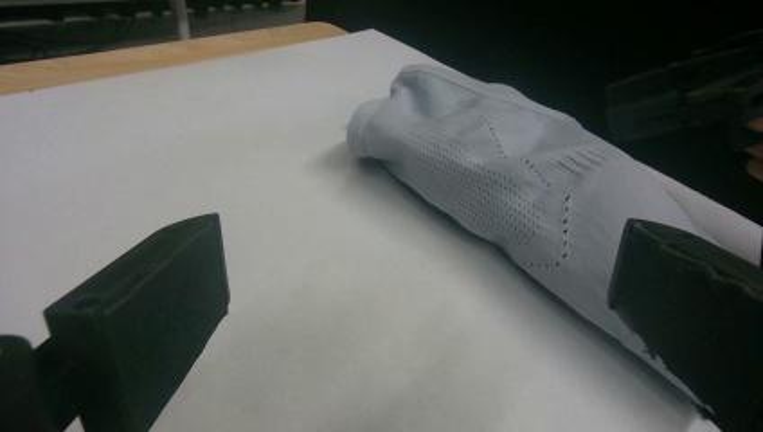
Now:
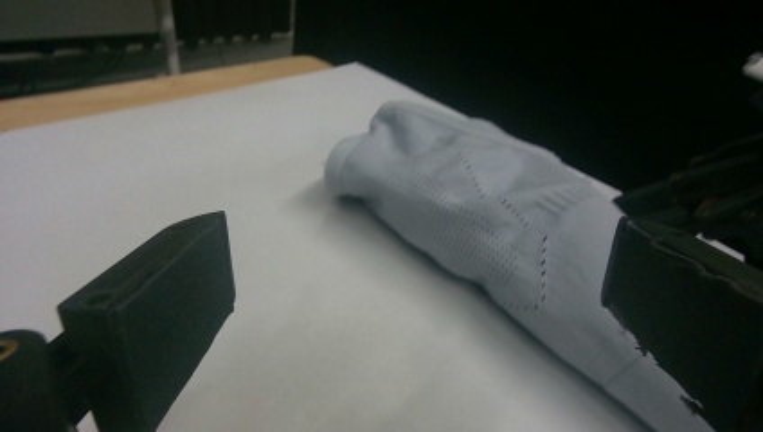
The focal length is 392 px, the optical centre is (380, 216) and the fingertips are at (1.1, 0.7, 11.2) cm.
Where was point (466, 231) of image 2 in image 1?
[489, 191]
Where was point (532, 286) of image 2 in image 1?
[553, 244]
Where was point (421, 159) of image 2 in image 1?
[444, 121]
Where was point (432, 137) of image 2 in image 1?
[454, 100]
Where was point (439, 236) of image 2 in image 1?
[461, 197]
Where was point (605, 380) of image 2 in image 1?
[622, 335]
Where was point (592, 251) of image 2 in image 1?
[615, 209]
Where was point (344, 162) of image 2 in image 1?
[366, 125]
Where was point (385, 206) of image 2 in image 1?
[407, 167]
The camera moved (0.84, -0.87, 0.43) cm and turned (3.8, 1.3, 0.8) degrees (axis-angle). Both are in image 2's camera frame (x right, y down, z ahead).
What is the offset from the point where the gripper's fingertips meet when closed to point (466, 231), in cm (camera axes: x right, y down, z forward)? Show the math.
Match in image 1: (489, 191)
Lens distortion: small
Without the rotation = (489, 191) rotated by (-3.8, -1.3, -0.8) degrees = (479, 216)
Parallax in y = 216 - 231 = -15 px
Pixels from centre = 216 - 216 = 0 px
Depth = (focal length * move down - pixels from centre * move ahead) / parallax = (392 * (-0.87) - 0 * 0.43) / (-15) = (-341.04 - 0) / (-15) = -341.04 / (-15) = 22.7 cm
Right of the camera = (x - centre x) * depth / focal length = (466 - 380) * 22.7 / 392 = 5.0 cm
Down from the camera = (y - centre y) * depth / focal length = (231 - 216) * 22.7 / 392 = 0.9 cm
From the fingertips = (right, down, depth) - fingertips = (5.0, 0.9, 22.7) - (1.1, 0.7, 11.2) = (3.9, 0.2, 11.5) cm
Between the fingers? no
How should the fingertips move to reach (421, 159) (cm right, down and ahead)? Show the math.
Match in image 1: (444, 121)
Lens distortion: small
Without the rotation = (444, 121) rotated by (-3.8, -1.3, -0.8) degrees = (433, 148)
Parallax in x = 433 - 421 = 12 px
Pixels from centre = 433 - 380 = 53 px
Depth = (focal length * move right - pixels from centre * move ahead) / parallax = (392 * 0.84 - 53 * 0.43) / 12 = (329.28 - 22.79) / 12 = 306.49 / 12 = 25.5 cm
Right of the camera = (x - centre x) * depth / focal length = (421 - 380) * 25.5 / 392 = 2.7 cm
Down from the camera = (y - centre y) * depth / focal length = (159 - 216) * 25.5 / 392 = -3.7 cm
From the fingertips = (right, down, depth) - fingertips = (2.7, -3.7, 25.5) - (1.1, 0.7, 11.2) = (1.6, -4.4, 14.3) cm
Between the fingers? no
